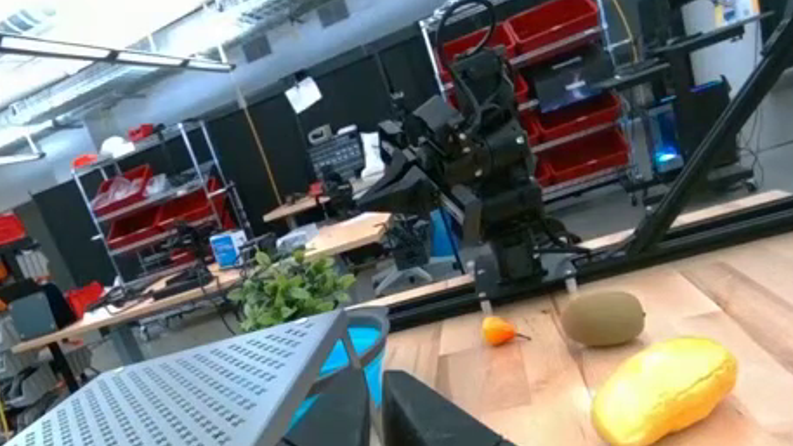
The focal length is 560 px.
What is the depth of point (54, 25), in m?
3.977
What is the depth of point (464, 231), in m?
0.582
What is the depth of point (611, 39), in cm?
388.1
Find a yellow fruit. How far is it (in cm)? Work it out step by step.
Location: (672, 382)
Endpoints: (593, 424), (731, 355)
Apparent size = √((731 - 593)² + (424 - 355)²) = 154 px
Physical size ≈ 11.2 cm
Depth = focal length · physical size / apparent size = 560 · 11.2 / 154 = 40.7 cm
